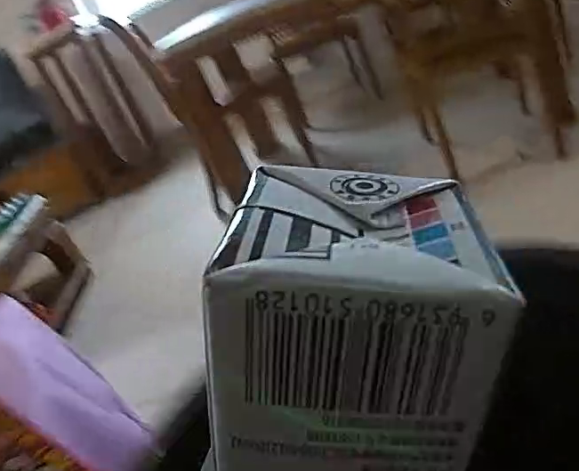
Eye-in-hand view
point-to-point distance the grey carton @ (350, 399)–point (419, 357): 1 cm
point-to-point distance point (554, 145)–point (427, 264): 181 cm
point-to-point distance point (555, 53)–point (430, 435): 179 cm
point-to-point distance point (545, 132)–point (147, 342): 151 cm
